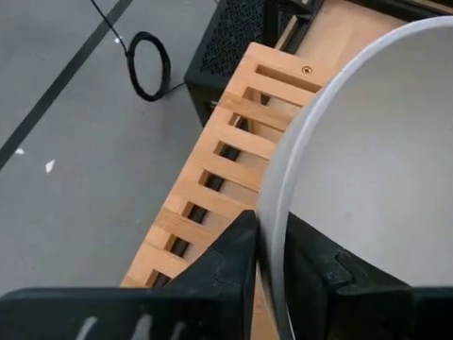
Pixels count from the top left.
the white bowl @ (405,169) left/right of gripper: right
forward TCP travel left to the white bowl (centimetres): 4.9
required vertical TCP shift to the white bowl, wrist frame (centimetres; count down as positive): -0.4
